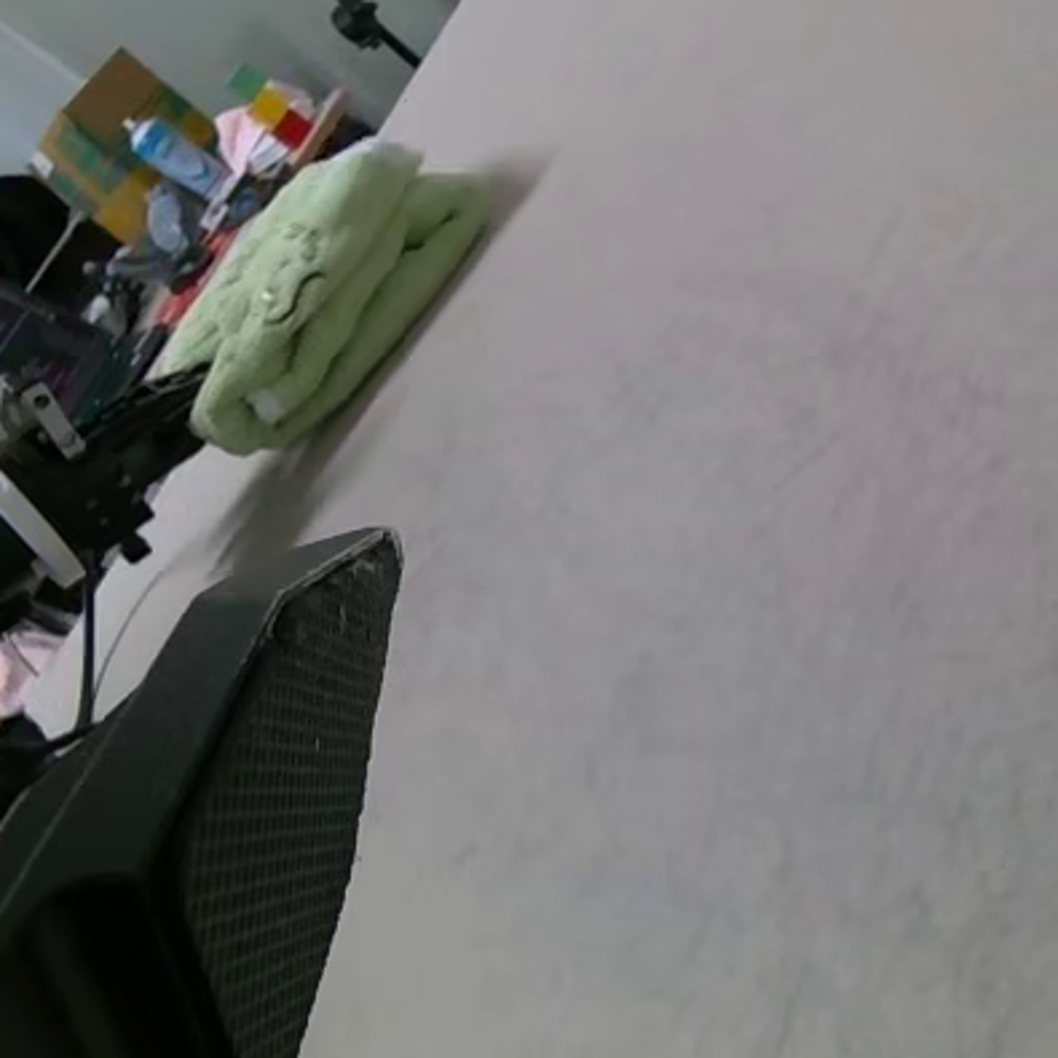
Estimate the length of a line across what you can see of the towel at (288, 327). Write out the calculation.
Actual size ≈ 14.3 cm
Opposite edges: (202, 433), (416, 171)
Size in the image = sqrt((416 - 202)^2 + (433 - 171)^2) = 338 px
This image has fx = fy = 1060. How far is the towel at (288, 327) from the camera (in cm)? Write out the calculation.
Distance from the camera = focal length * actual size / size in the image = 1060 * 14.3 / 338 = 44.8 cm
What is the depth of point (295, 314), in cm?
43.3
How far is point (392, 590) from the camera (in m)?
0.103
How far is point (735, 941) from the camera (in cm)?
16.8
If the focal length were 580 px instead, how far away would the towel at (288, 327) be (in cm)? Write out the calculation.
Distance from the camera = focal length * actual size / size in the image = 580 * 14.3 / 338 = 24.5 cm
